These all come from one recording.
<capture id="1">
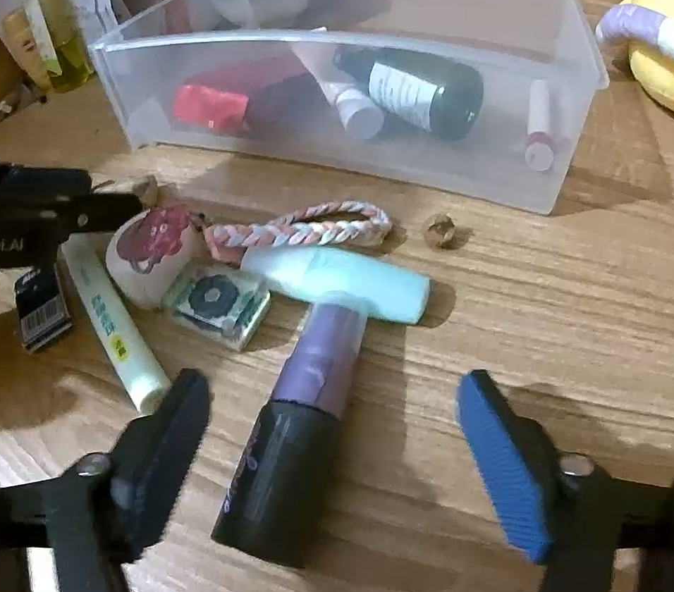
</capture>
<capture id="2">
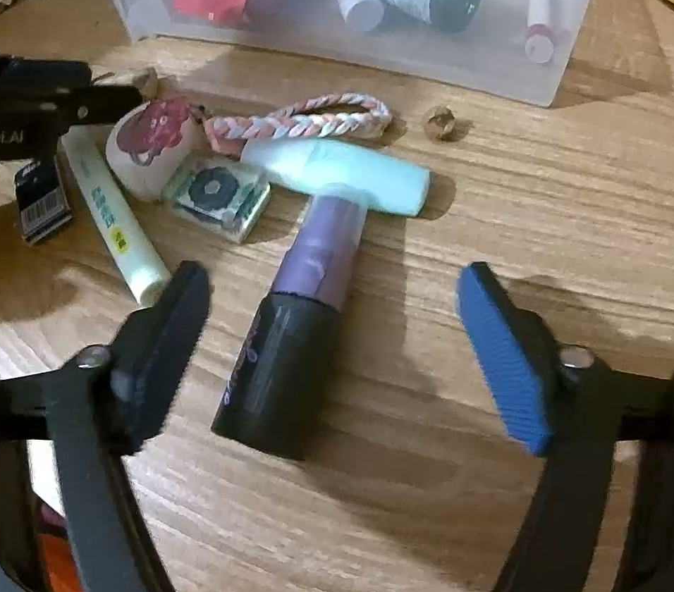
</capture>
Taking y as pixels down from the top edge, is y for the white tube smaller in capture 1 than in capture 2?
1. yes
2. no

2.

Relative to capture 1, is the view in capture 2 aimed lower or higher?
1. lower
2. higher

1.

